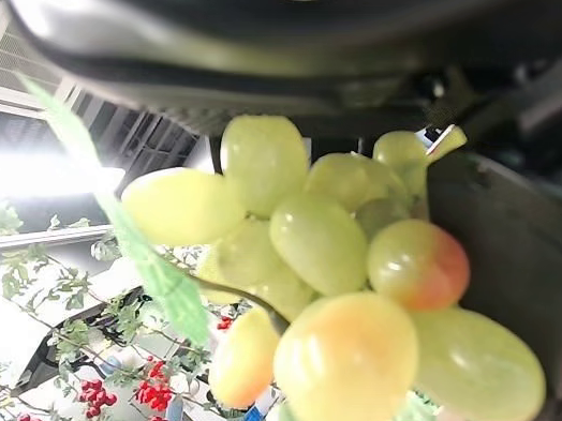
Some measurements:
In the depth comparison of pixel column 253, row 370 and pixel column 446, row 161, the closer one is pixel column 446, row 161.
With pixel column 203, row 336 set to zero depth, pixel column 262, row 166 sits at -2.9 cm.
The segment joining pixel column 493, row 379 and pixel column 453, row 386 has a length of 0.8 cm.
